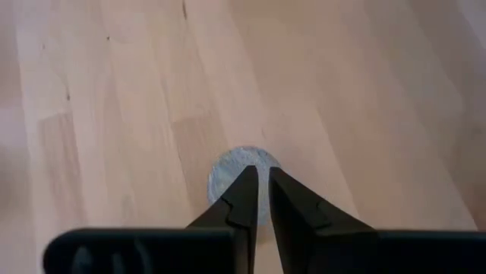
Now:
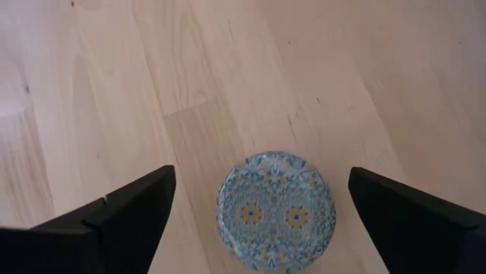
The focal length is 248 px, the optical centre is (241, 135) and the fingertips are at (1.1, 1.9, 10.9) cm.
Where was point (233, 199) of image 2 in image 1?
[219, 177]
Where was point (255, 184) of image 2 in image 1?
[234, 166]
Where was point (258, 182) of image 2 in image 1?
[236, 165]
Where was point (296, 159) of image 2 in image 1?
[262, 152]
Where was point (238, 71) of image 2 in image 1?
[227, 94]
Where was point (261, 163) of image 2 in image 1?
[239, 151]
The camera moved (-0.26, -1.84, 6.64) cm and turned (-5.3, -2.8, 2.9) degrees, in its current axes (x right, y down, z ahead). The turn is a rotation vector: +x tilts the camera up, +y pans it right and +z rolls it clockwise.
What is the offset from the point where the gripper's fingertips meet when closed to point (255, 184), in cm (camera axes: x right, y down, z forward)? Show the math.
Match in image 1: (234, 166)
Lens distortion: small
Corrected for the turn = (234, 166) rotated by (5.3, 2.8, -2.9) degrees = (247, 143)
Shift in y = 143 - 184 = -41 px
Pixels from centre = 143 - 135 = 8 px
Depth = (focal length * move down - pixels from centre * move ahead) / shift = (248 * (-1.84) - 8 * 6.64) / (-41) = (-456.32 - 53.12) / (-41) = -509.44 / (-41) = 12.4 cm
Right of the camera = (x - centre x) * depth / focal length = (255 - 241) * 12.4 / 248 = 0.7 cm
Down from the camera = (y - centre y) * depth / focal length = (184 - 135) * 12.4 / 248 = 2.5 cm
Offset = (right, down, depth) - fingertips = (0.7, 2.5, 12.4) - (1.1, 1.9, 10.9) = (-0.4, 0.6, 1.5) cm
Between the fingers? maybe
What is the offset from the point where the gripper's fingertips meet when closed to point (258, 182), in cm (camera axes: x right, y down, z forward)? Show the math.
Match in image 1: (236, 165)
Lens distortion: small
Corrected for the turn = (236, 165) rotated by (5.3, 2.8, -2.9) degrees = (249, 142)
Shift in y = 142 - 182 = -40 px
Pixels from centre = 142 - 135 = 7 px
Depth = (focal length * move down - pixels from centre * move ahead) / shift = (248 * (-1.84) - 7 * 6.64) / (-40) = (-456.32 - 46.48) / (-40) = -502.8 / (-40) = 12.6 cm
Right of the camera = (x - centre x) * depth / focal length = (258 - 241) * 12.6 / 248 = 0.9 cm
Down from the camera = (y - centre y) * depth / focal length = (182 - 135) * 12.6 / 248 = 2.4 cm
Offset = (right, down, depth) - fingertips = (0.9, 2.4, 12.6) - (1.1, 1.9, 10.9) = (-0.2, 0.5, 1.7) cm
Between the fingers? maybe
